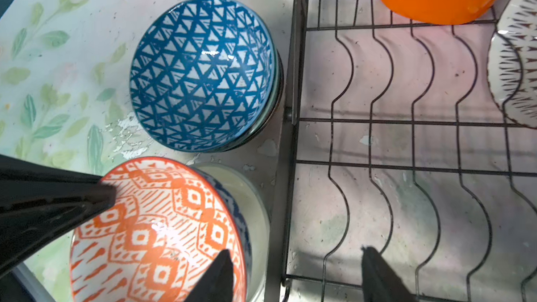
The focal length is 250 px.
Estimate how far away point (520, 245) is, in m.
0.193
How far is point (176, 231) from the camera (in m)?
0.167
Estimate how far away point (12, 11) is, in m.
0.383
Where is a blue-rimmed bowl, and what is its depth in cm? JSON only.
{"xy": [204, 60], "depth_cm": 22.6}
